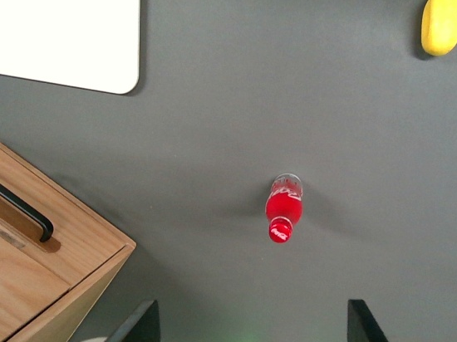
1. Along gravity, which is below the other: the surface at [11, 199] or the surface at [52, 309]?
surface at [11, 199]
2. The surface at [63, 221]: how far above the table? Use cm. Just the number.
7.2
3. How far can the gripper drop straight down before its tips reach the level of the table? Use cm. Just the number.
40.3
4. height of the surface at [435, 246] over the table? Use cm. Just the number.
0.0
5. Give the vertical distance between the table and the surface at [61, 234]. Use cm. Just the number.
9.8
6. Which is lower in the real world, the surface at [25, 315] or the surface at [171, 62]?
surface at [171, 62]
